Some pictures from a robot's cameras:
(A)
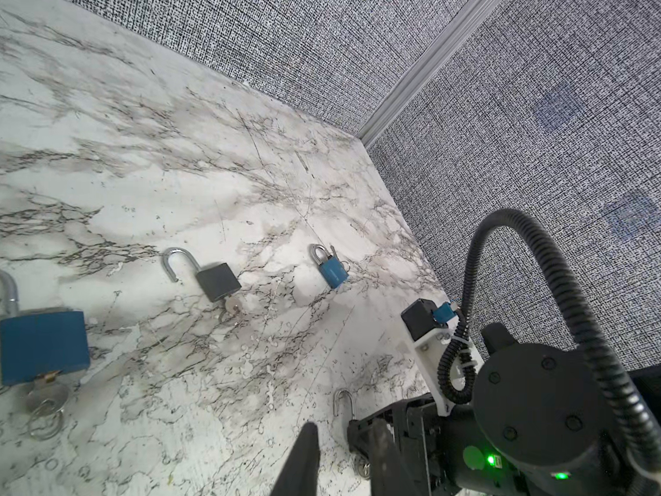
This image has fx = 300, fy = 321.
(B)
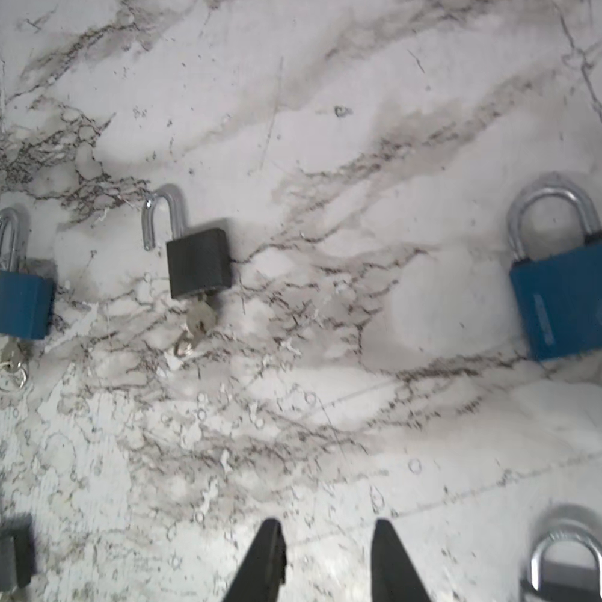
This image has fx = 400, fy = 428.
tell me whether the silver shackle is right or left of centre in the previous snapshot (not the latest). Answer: left
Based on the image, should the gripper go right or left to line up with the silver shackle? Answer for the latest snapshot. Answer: right
